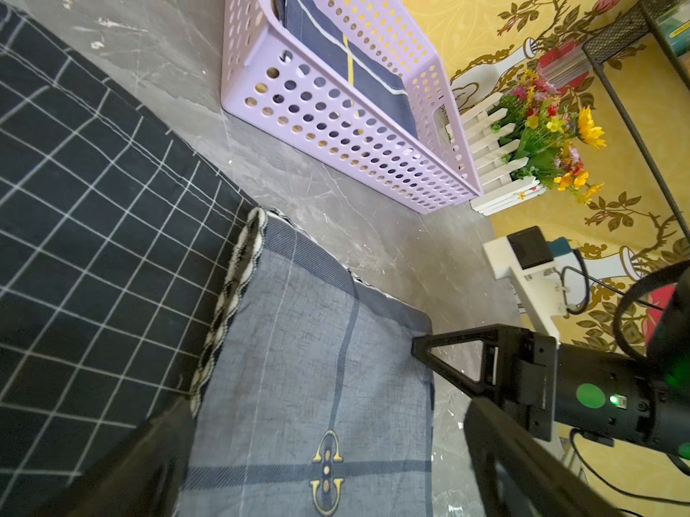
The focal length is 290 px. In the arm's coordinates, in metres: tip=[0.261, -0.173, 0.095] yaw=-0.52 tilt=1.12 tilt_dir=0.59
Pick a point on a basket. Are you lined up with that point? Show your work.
Basket: pixel (283, 90)
Spot straight below the gripper: (218, 411)
Error right in the picture ≈ -0.001 m
Error up in the picture ≈ 0.194 m
Picture right, in the arm's axes = (cos(yaw), sin(yaw)) = (cos(-0.52), sin(-0.52)) = (0.868, -0.497)
Picture up, in the arm's axes = (-sin(yaw), cos(yaw)) = (0.497, 0.868)
Move = error right × picture right + error up × picture up = -0.001 × (0.868, -0.497) + 0.194 × (0.497, 0.868) = (0.096, 0.169) m
Target = tip + move = (0.261, -0.173) + (0.096, 0.169) = (0.357, -0.004) m
Distance to move = √(0.096² + 0.169²) = 0.194 m
Lined up (within 0.02 m)? 0.194 ≥ 0.02, so no
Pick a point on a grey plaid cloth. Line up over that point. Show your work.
Grey plaid cloth: pixel (314, 410)
Spot straight below the gripper: (218, 411)
Error right in the picture ≈ 0.067 m
Error up in the picture ≈ 0.000 m
Picture right, in the arm's axes = (cos(yaw), sin(yaw)) = (cos(-0.52), sin(-0.52)) = (0.868, -0.497)
Picture up, in the arm's axes = (-sin(yaw), cos(yaw)) = (0.497, 0.868)
Move = error right × picture right + error up × picture up = 0.067 × (0.868, -0.497) + 0.000 × (0.497, 0.868) = (0.058, -0.033) m
Target = tip + move = (0.261, -0.173) + (0.058, -0.033) = (0.319, -0.206) m
Distance to move = √(0.058² + (-0.033)²) = 0.067 m
Lined up to begin with (within 0.02 m)? 0.067 ≥ 0.02, so no
